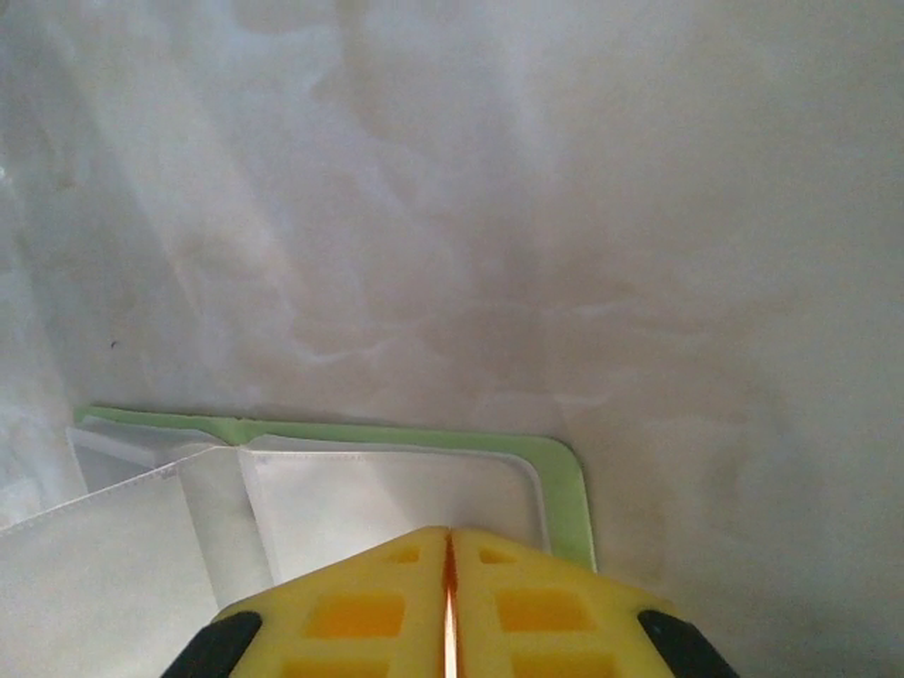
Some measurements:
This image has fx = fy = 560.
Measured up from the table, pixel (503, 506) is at 0 mm.
